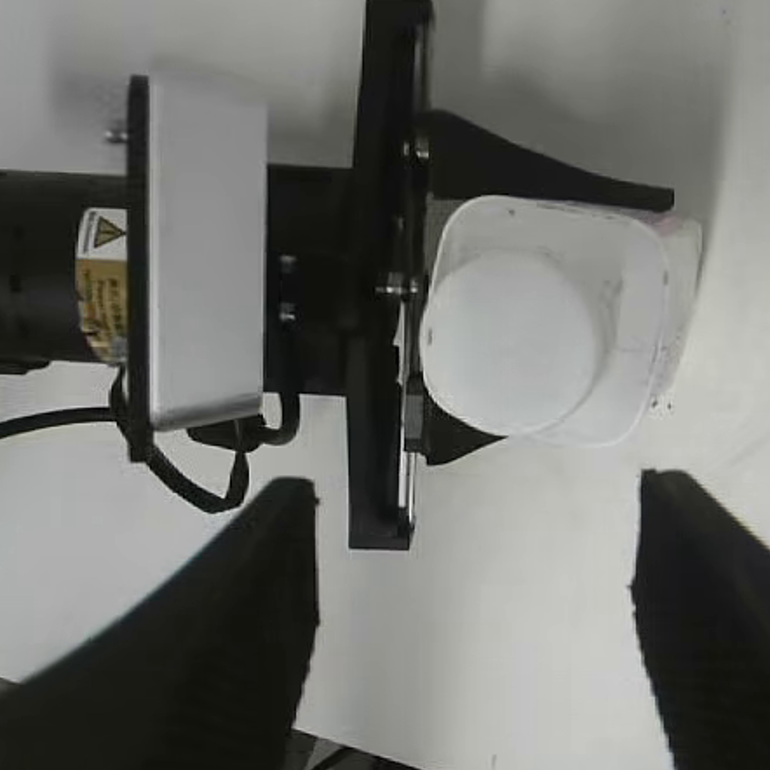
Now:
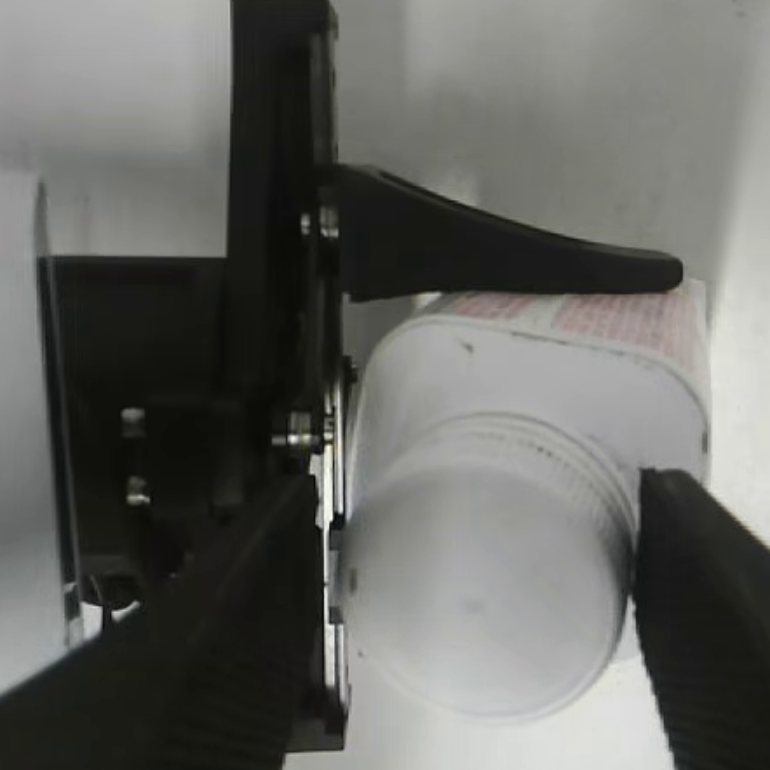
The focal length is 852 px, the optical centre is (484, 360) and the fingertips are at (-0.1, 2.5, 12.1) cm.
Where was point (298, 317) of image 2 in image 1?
[396, 220]
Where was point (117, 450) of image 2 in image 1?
[281, 279]
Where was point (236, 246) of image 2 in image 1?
[358, 161]
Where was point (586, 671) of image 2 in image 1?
[572, 396]
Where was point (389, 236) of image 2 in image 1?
[463, 153]
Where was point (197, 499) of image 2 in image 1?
[328, 321]
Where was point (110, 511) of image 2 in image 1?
[272, 324]
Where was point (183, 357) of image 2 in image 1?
[324, 227]
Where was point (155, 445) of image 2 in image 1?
[302, 277]
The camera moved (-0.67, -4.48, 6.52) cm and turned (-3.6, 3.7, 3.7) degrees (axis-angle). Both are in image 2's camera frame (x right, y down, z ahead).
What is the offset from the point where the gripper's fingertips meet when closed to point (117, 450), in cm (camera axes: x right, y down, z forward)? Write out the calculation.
Match in image 1: (281, 279)
Lens distortion: small
With the camera's turn undone = (281, 279) rotated by (3.6, -3.7, -3.7) degrees = (213, 238)
Parallax in y = 238 - 450 = -212 px
Pixels from centre = 238 - 360 = -122 px
Depth = (focal length * move down - pixels from centre * move ahead) / parallax = (852 * (-4.48) - (-122) * 6.52) / (-212) = (-3816.96 - (-795.44)) / (-212) = -3021.52 / (-212) = 14.3 cm
Right of the camera = (x - centre x) * depth / focal length = (117 - 484) * 14.3 / 852 = -6.2 cm
Down from the camera = (y - centre y) * depth / focal length = (450 - 360) * 14.3 / 852 = 1.5 cm
Offset = (right, down, depth) - fingertips = (-6.2, 1.5, 14.3) - (-0.1, 2.5, 12.1) = (-6.1, -1.0, 2.2) cm
Between the fingers? no
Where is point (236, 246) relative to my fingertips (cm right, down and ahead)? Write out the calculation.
Match in image 1: (358, 161)
Lens distortion: small
With the camera's turn undone = (358, 161) rotated by (3.6, -3.7, -3.7) degrees = (284, 111)
Parallax in y = 111 - 246 = -135 px
Pixels from centre = 111 - 360 = -249 px
Depth = (focal length * move down - pixels from centre * move ahead) / parallax = (852 * (-4.48) - (-249) * 6.52) / (-135) = (-3816.96 - (-1623.48)) / (-135) = -2193.48 / (-135) = 16.2 cm
Right of the camera = (x - centre x) * depth / focal length = (236 - 484) * 16.2 / 852 = -4.7 cm
Down from the camera = (y - centre y) * depth / focal length = (246 - 360) * 16.2 / 852 = -2.2 cm
Offset = (right, down, depth) - fingertips = (-4.7, -2.2, 16.2) - (-0.1, 2.5, 12.1) = (-4.6, -4.7, 4.1) cm
Between the fingers? no
